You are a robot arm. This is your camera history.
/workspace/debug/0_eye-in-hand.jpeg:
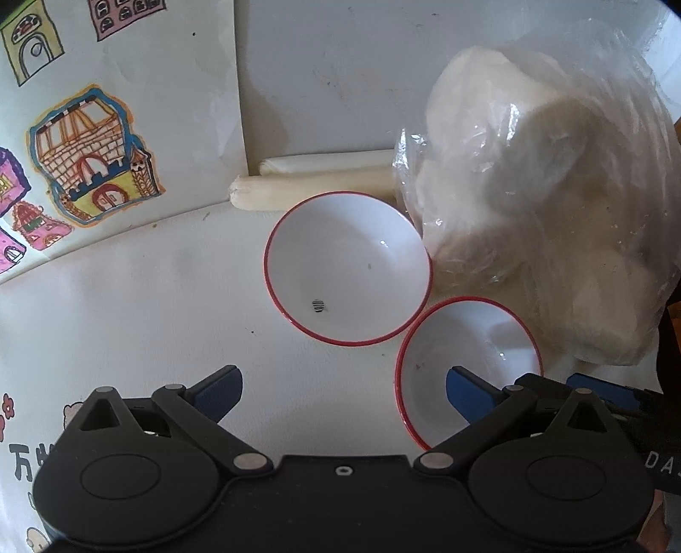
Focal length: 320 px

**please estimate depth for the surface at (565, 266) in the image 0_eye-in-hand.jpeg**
Roughly 150 millimeters.

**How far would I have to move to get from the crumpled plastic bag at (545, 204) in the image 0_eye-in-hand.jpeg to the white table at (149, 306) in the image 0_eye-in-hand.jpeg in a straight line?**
Roughly 237 millimeters.

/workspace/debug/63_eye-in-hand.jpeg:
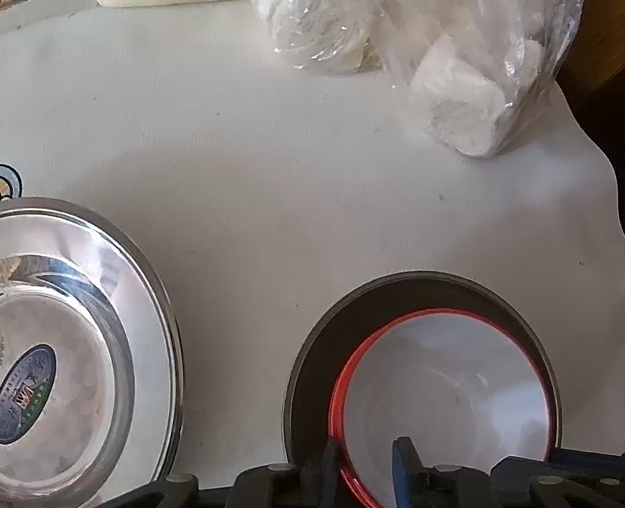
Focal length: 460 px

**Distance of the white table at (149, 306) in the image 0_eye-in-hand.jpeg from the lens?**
Roughly 183 millimeters.

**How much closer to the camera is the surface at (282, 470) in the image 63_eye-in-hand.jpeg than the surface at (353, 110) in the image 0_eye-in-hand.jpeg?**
85 millimeters.

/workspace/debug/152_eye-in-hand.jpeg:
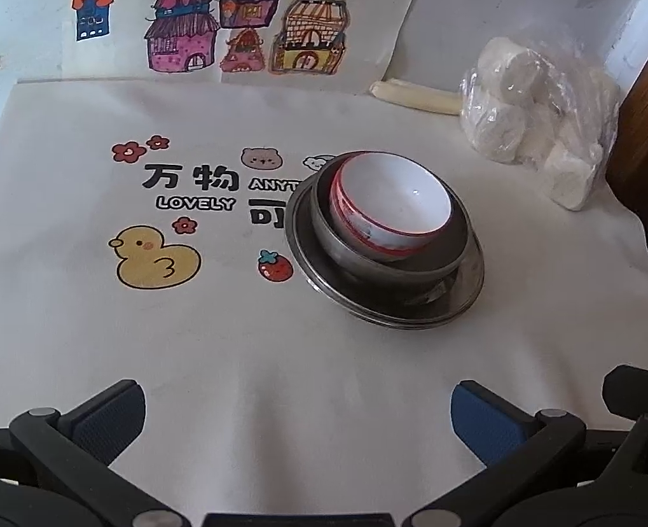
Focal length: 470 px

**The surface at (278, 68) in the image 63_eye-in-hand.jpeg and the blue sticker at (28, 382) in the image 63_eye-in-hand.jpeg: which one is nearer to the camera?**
The blue sticker at (28, 382) in the image 63_eye-in-hand.jpeg.

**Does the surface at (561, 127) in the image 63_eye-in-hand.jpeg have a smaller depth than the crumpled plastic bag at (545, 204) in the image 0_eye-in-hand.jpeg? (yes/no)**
No.

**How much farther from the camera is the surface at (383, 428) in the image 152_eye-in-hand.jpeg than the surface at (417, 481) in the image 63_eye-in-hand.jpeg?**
210 millimeters.

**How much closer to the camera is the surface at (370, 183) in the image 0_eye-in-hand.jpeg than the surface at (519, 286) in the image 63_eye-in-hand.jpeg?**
56 millimeters.

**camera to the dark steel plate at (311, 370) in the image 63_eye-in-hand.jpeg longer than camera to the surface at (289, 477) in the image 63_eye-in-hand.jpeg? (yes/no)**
Yes.

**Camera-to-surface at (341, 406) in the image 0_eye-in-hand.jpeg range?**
Roughly 175 millimeters.

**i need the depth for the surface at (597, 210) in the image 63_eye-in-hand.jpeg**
Roughly 301 millimeters.

